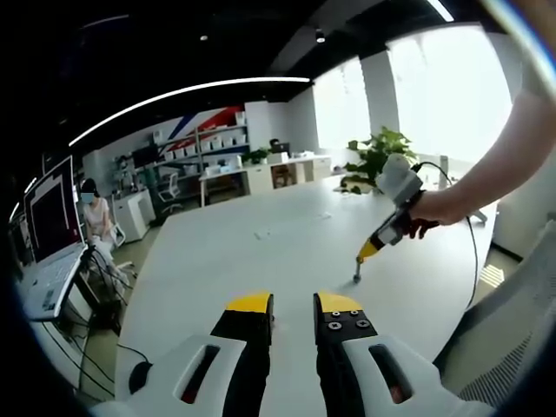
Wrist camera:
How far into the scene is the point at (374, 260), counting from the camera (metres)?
About 0.422m.
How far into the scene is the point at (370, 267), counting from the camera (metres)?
About 0.400m.
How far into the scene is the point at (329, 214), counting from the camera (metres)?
About 0.740m.
